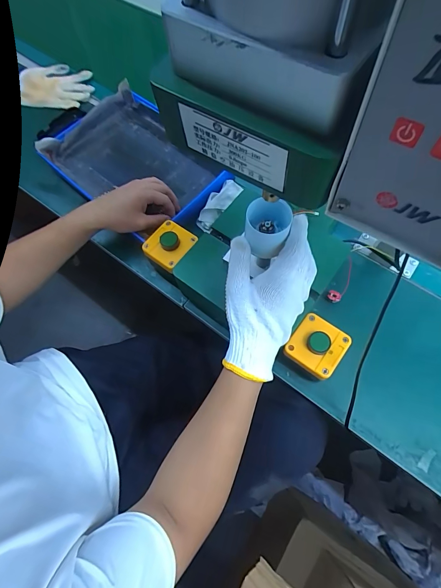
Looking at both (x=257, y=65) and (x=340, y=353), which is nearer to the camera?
(x=257, y=65)

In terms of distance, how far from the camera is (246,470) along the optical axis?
0.433 metres

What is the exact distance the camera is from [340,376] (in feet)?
1.517

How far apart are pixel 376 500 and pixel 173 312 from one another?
3.093 feet

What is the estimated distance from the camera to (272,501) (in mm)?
1056

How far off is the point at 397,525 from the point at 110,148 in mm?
1266

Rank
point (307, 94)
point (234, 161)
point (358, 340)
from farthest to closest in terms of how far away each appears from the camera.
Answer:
point (358, 340) > point (234, 161) > point (307, 94)

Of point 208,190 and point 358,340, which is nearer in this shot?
point 358,340

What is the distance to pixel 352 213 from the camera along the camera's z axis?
200 millimetres

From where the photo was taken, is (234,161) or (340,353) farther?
(340,353)

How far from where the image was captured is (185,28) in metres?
0.168

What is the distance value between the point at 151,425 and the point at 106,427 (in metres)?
0.085

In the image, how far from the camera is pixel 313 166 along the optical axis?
6.82 inches

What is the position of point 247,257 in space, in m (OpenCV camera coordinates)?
(0.031, -0.042, 0.372)

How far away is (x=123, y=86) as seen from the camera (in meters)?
0.651

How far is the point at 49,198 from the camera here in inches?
25.19

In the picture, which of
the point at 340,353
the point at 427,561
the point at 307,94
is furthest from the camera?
the point at 427,561

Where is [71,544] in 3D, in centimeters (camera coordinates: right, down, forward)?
(-12.8, 21.4, 27.3)

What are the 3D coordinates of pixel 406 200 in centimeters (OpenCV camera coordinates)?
(9.9, -5.0, 16.9)

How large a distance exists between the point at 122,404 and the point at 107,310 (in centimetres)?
92.5

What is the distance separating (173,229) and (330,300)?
0.271m

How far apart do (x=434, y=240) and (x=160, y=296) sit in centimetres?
127.2

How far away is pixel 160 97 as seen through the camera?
0.203 metres
